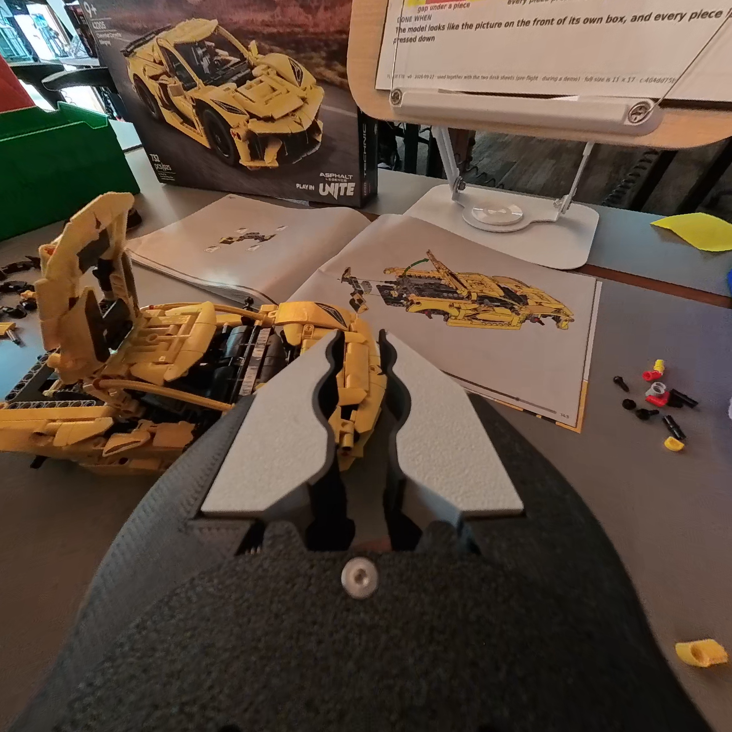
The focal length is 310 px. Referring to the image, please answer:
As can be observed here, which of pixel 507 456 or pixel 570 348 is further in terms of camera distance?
pixel 570 348

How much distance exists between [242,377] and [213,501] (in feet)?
0.46

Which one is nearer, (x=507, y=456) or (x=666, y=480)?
(x=507, y=456)

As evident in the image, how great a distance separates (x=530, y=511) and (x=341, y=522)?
140 mm

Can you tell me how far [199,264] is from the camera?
1.183 feet

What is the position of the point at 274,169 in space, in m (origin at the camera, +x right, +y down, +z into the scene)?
(-0.133, -0.285, 0.446)

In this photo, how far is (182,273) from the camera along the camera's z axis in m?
0.35

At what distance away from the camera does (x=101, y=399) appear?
177 millimetres

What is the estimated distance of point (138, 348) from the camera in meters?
0.18

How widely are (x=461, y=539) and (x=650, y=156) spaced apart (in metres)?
1.88

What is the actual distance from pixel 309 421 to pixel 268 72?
0.47 meters

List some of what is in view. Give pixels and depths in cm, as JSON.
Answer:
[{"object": "yellow lego car", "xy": [178, 356], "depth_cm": 17.9}, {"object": "green bin", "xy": [51, 158], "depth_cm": 42.3}, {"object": "open instruction booklet", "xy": [475, 317], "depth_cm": 28.4}, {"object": "white document stand", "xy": [507, 222], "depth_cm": 37.8}, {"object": "grey table", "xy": [633, 535], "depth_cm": 16.8}]

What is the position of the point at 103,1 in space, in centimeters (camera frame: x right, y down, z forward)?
(-32.3, -44.9, 37.9)

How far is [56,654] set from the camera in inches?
5.81

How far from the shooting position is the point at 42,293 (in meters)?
0.13

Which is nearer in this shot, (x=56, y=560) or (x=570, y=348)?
(x=56, y=560)

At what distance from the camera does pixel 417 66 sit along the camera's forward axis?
0.28m

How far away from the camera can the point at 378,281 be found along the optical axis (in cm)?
31.3
